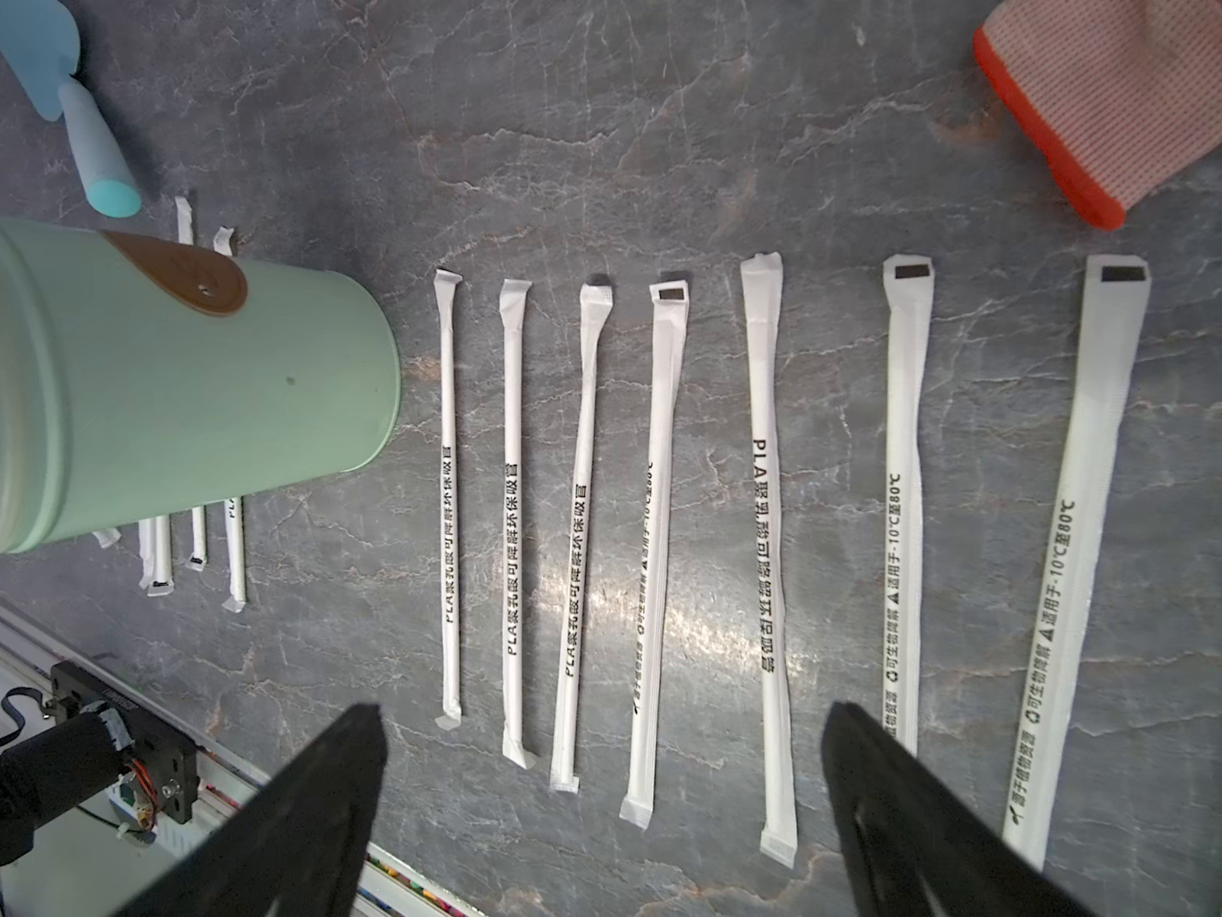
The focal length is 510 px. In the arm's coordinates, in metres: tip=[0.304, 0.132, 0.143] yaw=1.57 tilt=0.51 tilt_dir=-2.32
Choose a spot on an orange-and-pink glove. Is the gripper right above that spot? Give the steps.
Orange-and-pink glove: pixel (1131, 104)
Where the gripper would land: (719, 537)
Gap right in the image ≈ 0.113 m
Gap up in the image ≈ 0.135 m
Image right, in the arm's axes = (cos(yaw), sin(yaw)) = (cos(1.57), sin(1.57)) = (0.001, 1.000)
Image up, in the arm's axes = (-sin(yaw), cos(yaw)) = (-1.000, 0.001)
Move = gap right · image right + gap up · image up = 0.113 · (0.001, 1.000) + 0.135 · (-1.000, 0.001) = (-0.135, 0.113) m
Goal = tip + move = (0.304, 0.132) + (-0.135, 0.113) = (0.169, 0.245) m
Distance to move = √((-0.135)² + 0.113²) = 0.176 m
Lined up (within 0.02 m)? 0.176 ≥ 0.02, so no
